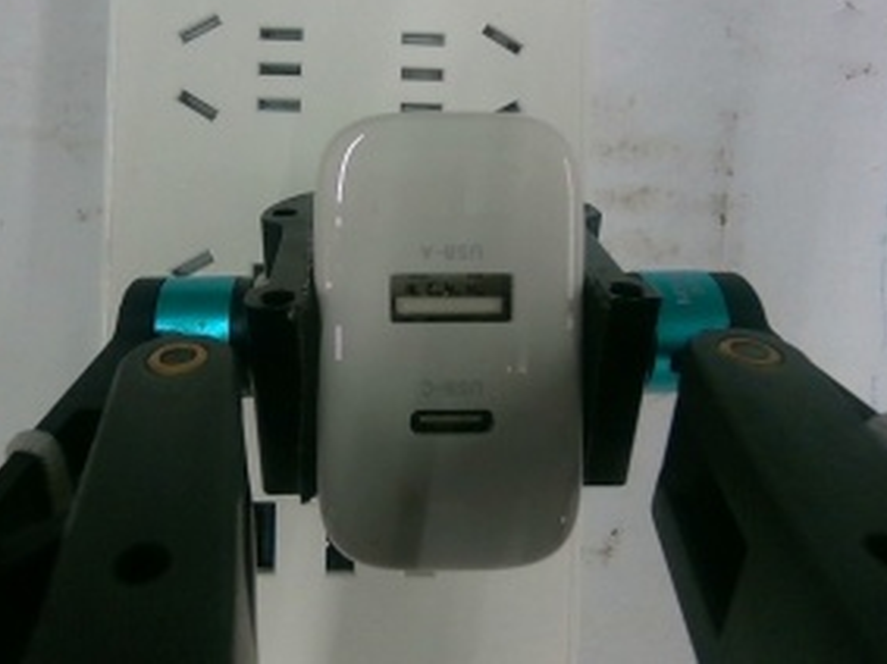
What's the overall length of the white USB charger at pixel 446,383? [centimeters]
Answer: Somewhere around 6.1 cm.
Judging by the image, how wide do you think the white USB charger at pixel 446,383 is? [centimeters]
Answer: 3.4 cm, roughly.
Need the closer of the white USB charger at pixel 446,383 and the strip at pixel 349,7 to the camera.
Answer: The white USB charger is nearer the lens.
Kindly provide the distance between the white USB charger at pixel 446,383 and the strip at pixel 349,7. [centimeters]
Answer: My estimate is 7.1 cm.
